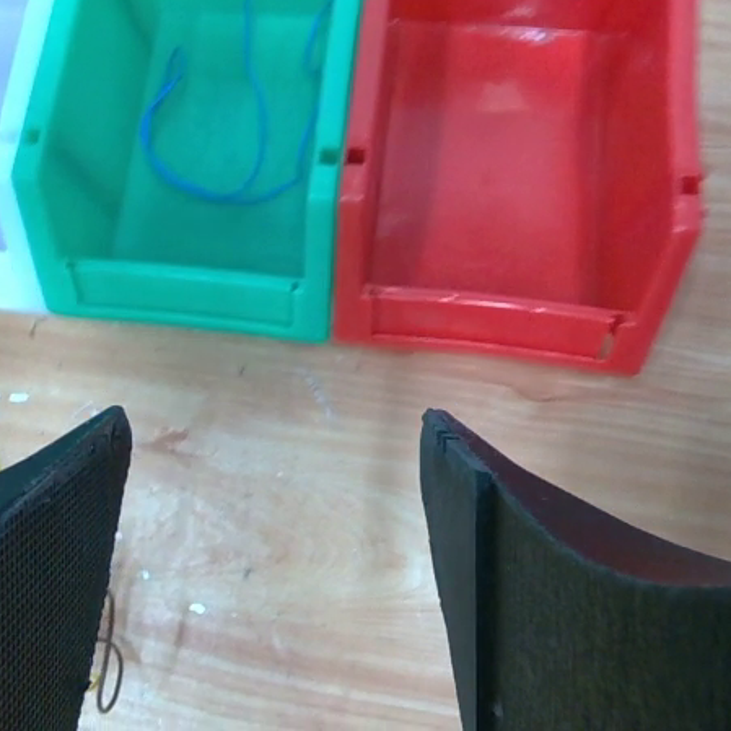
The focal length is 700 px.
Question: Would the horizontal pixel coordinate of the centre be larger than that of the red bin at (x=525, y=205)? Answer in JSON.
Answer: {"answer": "no"}

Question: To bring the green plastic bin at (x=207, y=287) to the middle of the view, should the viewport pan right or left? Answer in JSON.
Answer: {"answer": "left"}

